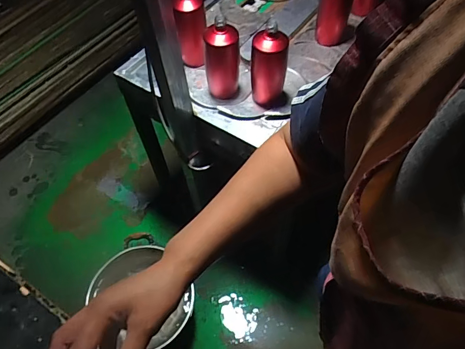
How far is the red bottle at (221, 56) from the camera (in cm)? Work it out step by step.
Opposite edges: (220, 14), (222, 100)
Real size ≈ 20.2 cm
Apparent size = sqrt((222 - 220)^2 + (100 - 14)^2) = 86 px
Focal length ≈ 380 px
Depth = focal length * real size / apparent size = 380 * 20.2 / 86 = 89.3 cm
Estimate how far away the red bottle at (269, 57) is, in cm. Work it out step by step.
Opposite edges: (271, 18), (263, 107)
Real size ≈ 20.4 cm
Apparent size = sqrt((271 - 263)^2 + (107 - 18)^2) = 89 px
Depth = focal length * real size / apparent size = 380 * 20.4 / 89 = 87.1 cm
